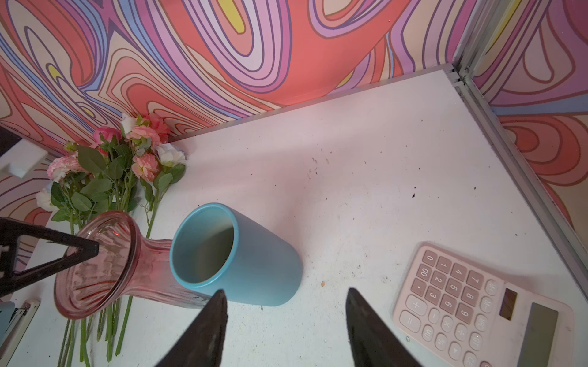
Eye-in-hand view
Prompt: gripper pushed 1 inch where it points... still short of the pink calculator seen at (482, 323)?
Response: yes

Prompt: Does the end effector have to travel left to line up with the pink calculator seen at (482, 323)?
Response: no

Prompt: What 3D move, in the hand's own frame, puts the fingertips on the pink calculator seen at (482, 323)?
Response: right 9.5 inches, down 6.5 inches, forward 3.6 inches

